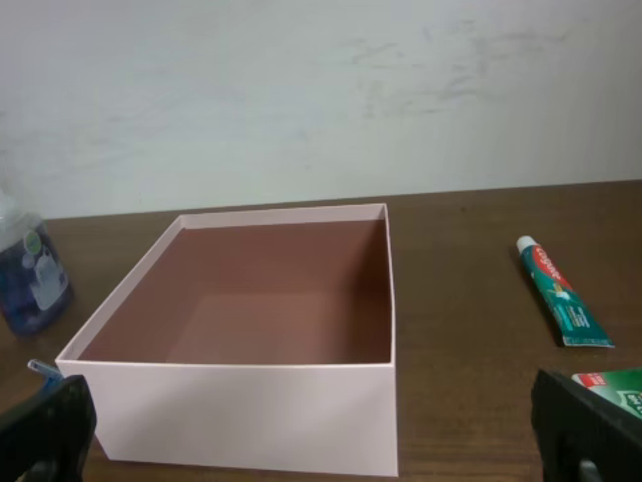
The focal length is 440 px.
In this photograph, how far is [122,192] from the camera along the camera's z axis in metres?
0.663

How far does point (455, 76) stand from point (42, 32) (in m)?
0.539

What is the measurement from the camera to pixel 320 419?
234 mm

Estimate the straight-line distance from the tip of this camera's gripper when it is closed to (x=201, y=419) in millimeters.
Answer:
179

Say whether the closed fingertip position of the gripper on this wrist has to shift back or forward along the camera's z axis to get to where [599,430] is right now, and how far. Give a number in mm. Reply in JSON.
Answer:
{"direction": "back", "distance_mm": 20}

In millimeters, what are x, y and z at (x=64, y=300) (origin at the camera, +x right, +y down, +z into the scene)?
(-274, 64, 449)

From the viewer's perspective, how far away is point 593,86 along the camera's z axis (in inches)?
21.01

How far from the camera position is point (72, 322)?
0.434 meters

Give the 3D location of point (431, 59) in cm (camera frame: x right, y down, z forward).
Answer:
(13.4, -22.1, 53.2)

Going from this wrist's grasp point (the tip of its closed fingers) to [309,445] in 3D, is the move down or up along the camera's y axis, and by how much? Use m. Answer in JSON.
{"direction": "down", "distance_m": 0.082}

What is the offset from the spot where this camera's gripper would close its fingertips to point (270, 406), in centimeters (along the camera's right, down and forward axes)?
(-2.3, 5.4, 13.8)

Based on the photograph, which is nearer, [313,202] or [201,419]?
[201,419]

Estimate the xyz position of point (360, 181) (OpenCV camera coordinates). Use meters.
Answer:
(0.055, -0.085, 0.621)

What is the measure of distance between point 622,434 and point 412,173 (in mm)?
558

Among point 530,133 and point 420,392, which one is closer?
point 420,392

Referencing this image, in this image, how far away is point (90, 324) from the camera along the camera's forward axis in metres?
0.267

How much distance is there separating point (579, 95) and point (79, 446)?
24.49 inches

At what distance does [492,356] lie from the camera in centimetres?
33.7

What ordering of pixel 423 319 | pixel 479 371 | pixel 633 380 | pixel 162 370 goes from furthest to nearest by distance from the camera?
pixel 423 319, pixel 479 371, pixel 633 380, pixel 162 370

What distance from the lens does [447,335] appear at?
363 mm

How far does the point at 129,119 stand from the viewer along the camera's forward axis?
60.2 centimetres

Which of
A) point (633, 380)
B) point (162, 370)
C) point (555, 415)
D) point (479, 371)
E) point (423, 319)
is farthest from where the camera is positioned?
point (423, 319)

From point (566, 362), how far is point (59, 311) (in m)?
0.469

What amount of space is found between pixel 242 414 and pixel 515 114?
1.645ft

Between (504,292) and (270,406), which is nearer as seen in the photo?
(270,406)

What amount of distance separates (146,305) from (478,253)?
13.08 inches

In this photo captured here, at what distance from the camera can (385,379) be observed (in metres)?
0.214
